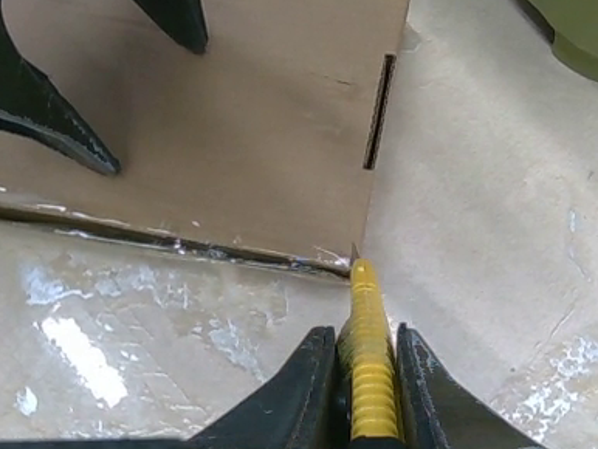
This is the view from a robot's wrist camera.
distance from the express box at [174, 89] to the yellow cutter at [372, 390]?
A: 17.4 cm
B: 10.1 cm
C: 30.0 cm
A: 17.4 cm
Compare the yellow cutter at [372, 390] with the express box at [174, 89]: which one is closer to the camera?
A: the yellow cutter
B: the express box
A: the yellow cutter
the camera and point [578, 22] less than 50 cm apart?
A: No
B: Yes
B: Yes
How far does the camera sit from point [375, 404]?
A: 10.4 cm
B: 29.0 cm
C: 17.3 cm
A: 10.4 cm
distance from camera to point [383, 448]?
A: 9.0 cm
B: 12.8 cm
A: 9.0 cm
Q: distance between point [332, 298] and point [79, 231]?
A: 10.2 cm
B: 2.5 cm
C: 20.7 cm
D: 5.0 cm
A: 10.2 cm
